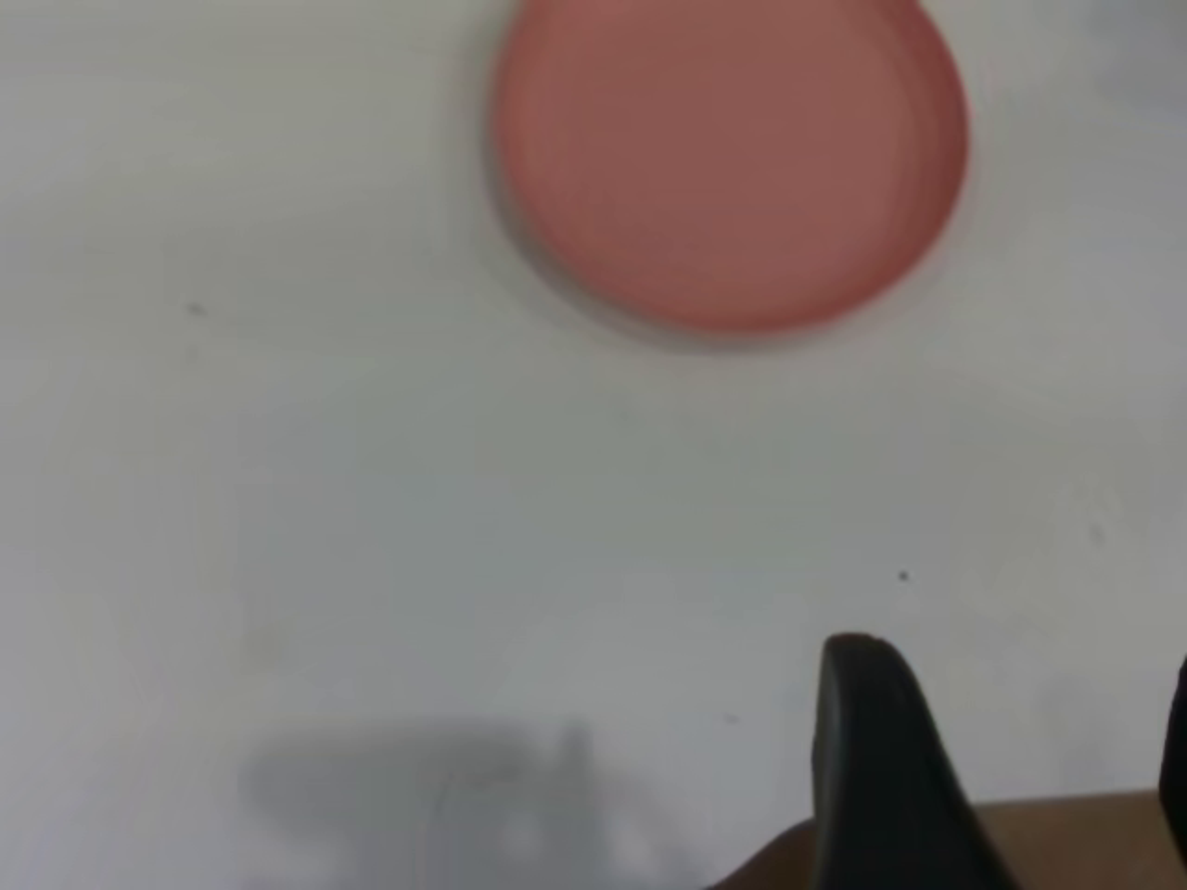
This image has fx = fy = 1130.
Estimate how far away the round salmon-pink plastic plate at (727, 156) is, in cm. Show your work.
Actual size ≈ 20.3 cm
Edge pixels: (496, 167), (967, 167)
Apparent size = 967 − 496 = 471 px
Depth = focal length × actual size ÷ apparent size = 1130 × 20.3 ÷ 471 = 48.7 cm
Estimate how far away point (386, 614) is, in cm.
43.4
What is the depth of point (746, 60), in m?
0.509
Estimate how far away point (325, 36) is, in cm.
49.2
